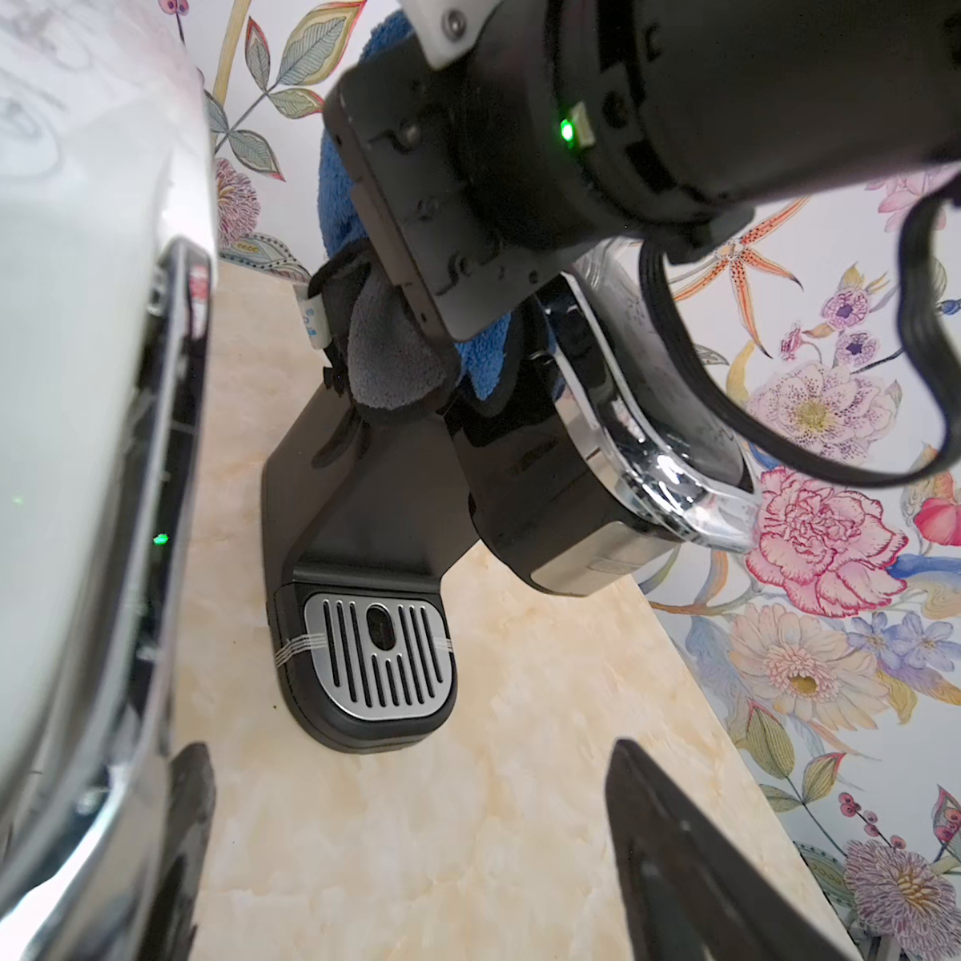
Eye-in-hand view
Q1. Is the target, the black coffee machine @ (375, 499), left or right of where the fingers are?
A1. Left

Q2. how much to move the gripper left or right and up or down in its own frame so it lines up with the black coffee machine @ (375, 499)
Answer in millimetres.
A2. 20 millimetres to the left / 52 millimetres down

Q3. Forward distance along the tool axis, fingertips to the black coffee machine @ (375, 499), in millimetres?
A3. 181 millimetres

